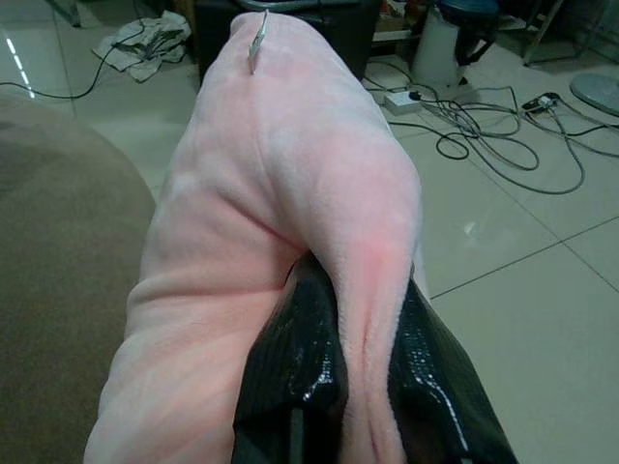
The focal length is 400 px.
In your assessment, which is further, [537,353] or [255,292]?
[537,353]

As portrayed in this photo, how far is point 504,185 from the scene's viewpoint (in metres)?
1.223

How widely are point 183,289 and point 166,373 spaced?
0.093ft

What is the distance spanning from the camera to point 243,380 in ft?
0.200

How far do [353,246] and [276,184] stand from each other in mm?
43

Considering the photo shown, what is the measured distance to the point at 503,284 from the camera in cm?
96.6

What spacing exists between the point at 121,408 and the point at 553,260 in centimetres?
116.2

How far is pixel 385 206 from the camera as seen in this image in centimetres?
7.7

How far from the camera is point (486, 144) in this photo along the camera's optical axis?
136.6cm

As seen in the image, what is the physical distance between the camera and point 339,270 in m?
0.070

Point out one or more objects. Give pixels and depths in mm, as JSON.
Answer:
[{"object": "pink cloth", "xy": [289, 212], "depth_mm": 100}]

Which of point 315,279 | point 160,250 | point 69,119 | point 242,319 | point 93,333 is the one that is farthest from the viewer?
point 69,119

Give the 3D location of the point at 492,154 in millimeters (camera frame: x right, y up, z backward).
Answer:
(604, 271, -1330)

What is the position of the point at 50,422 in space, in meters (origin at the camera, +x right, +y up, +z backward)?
(-0.192, -0.138, -0.289)

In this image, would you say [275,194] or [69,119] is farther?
[69,119]

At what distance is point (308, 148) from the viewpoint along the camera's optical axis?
10.3cm

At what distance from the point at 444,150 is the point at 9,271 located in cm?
122.9

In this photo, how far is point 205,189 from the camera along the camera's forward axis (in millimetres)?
124
